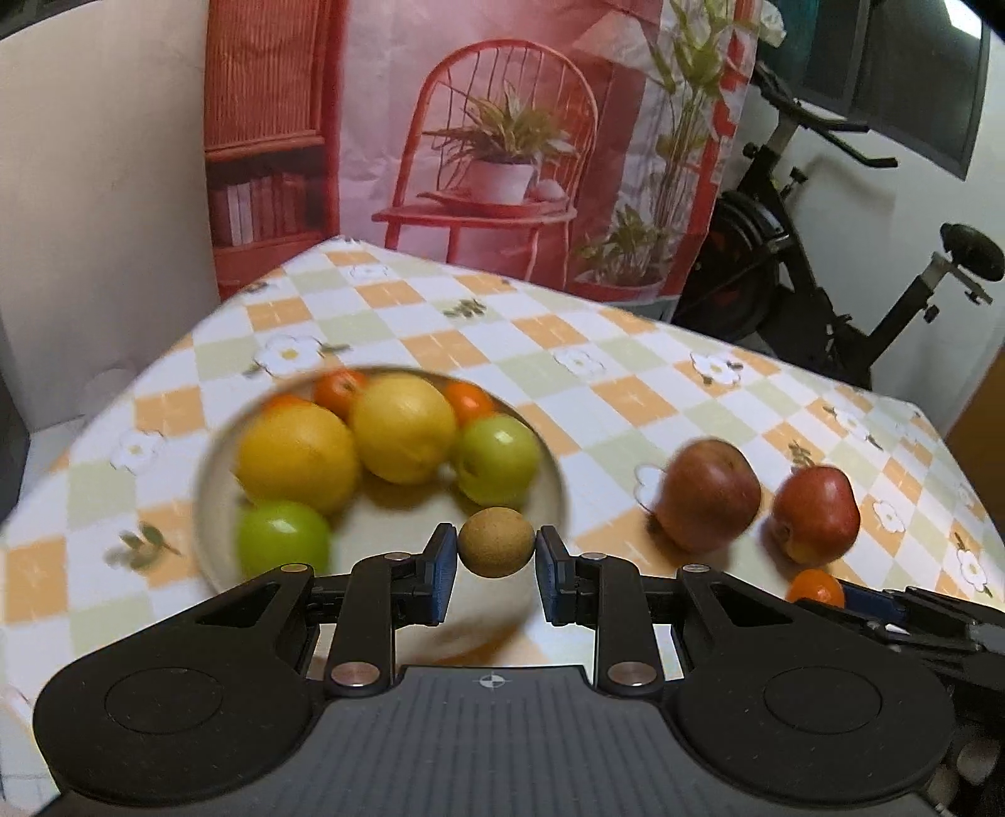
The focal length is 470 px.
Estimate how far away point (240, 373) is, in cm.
31.6
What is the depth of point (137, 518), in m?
0.208
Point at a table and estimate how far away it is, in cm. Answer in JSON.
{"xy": [565, 378], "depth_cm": 37.5}
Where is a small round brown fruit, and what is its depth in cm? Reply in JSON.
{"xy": [496, 541], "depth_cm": 14.3}
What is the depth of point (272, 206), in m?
0.624
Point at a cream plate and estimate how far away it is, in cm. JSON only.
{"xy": [213, 477], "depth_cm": 21.6}
